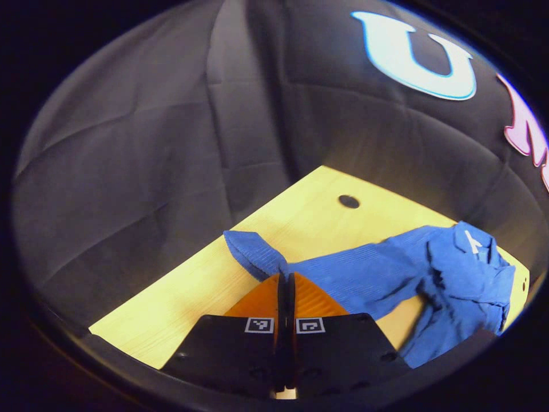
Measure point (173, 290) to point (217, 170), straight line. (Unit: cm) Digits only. 48.0
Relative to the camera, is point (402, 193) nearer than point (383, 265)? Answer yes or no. no
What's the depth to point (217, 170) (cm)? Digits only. 59.8
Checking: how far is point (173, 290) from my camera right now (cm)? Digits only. 20.9
